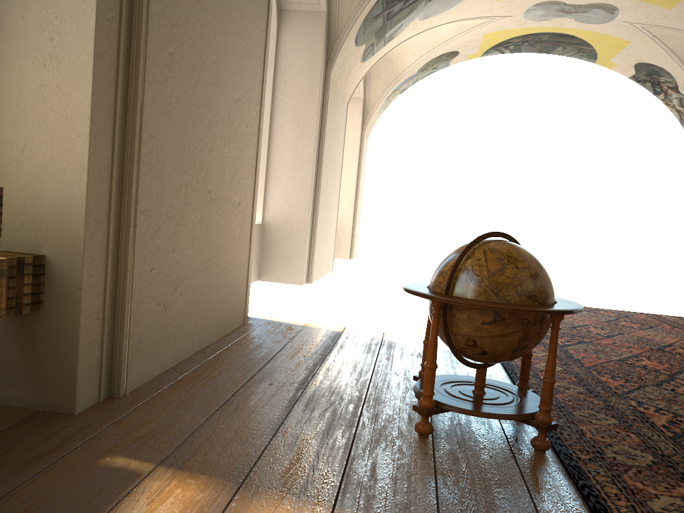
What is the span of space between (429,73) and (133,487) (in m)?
19.5

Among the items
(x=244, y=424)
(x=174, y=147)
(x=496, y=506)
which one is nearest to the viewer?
(x=496, y=506)

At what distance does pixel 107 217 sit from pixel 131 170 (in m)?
0.38

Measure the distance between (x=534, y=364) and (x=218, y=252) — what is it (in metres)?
3.60

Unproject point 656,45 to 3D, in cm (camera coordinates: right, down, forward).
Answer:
(888, -629, 1669)

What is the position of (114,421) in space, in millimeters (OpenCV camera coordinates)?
(-1472, 993, 3832)

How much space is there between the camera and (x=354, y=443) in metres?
3.83

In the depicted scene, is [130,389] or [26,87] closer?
[26,87]

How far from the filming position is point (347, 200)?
1929cm

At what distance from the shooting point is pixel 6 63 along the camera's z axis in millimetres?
3748

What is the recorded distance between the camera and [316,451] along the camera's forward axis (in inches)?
144

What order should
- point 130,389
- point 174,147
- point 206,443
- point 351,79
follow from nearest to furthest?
point 206,443, point 130,389, point 174,147, point 351,79

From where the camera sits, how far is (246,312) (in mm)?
7781

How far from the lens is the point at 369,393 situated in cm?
494

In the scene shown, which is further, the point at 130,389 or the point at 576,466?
the point at 130,389

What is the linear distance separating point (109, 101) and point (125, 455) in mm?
2256

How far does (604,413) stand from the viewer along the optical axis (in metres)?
4.91

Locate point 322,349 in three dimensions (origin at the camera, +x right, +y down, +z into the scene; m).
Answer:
(-0.21, 0.87, 6.39)

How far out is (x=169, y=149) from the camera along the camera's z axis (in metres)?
4.68

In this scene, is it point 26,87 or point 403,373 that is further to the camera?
point 403,373

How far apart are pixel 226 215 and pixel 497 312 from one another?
3.36 metres

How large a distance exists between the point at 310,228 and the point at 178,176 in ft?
22.9

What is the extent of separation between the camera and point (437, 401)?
4.10 m
